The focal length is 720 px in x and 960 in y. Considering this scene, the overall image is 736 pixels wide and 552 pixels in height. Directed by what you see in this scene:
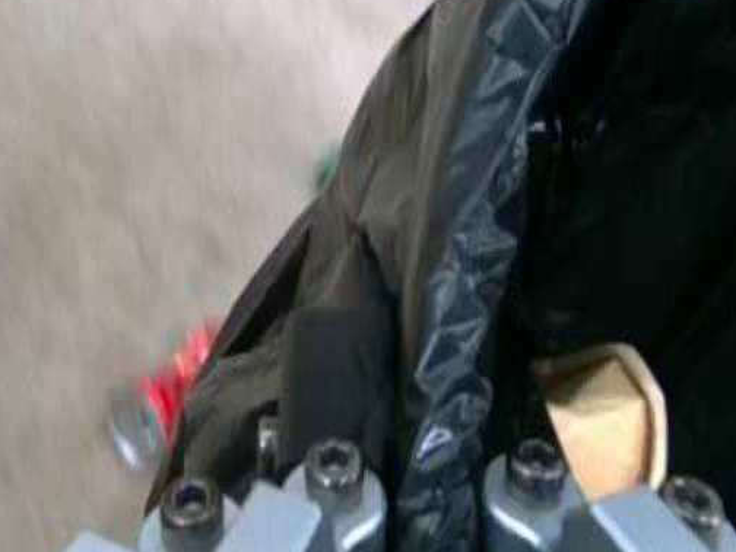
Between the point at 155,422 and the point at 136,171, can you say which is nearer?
the point at 155,422

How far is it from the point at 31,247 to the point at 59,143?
90 mm

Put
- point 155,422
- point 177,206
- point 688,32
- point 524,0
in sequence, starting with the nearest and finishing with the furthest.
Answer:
point 524,0 → point 688,32 → point 155,422 → point 177,206

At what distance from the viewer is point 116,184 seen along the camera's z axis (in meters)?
0.648

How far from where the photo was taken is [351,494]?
0.313 feet

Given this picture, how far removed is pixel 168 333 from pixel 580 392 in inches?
19.85

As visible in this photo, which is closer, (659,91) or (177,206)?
(659,91)

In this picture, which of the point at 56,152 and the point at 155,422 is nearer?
the point at 155,422

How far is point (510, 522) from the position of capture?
0.317 feet

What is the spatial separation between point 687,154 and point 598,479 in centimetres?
7.2

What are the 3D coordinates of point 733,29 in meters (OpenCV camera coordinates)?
(0.084, -0.042, 0.171)

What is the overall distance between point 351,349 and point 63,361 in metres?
0.504

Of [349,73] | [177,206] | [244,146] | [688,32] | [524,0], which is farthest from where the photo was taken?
[349,73]

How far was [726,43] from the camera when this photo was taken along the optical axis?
173 mm

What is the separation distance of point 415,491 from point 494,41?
0.048 metres

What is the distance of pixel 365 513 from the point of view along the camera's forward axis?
95 mm

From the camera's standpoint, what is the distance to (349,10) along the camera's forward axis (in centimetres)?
99.4

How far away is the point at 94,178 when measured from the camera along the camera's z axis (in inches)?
25.04

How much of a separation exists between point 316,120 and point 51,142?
0.324 m

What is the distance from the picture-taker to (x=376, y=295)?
0.119m

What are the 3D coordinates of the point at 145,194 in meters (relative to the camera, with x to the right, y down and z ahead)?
(-0.210, -0.057, 0.664)

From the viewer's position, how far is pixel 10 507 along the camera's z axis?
48.8cm

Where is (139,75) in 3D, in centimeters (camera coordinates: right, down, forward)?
(-23.3, -15.3, 71.8)
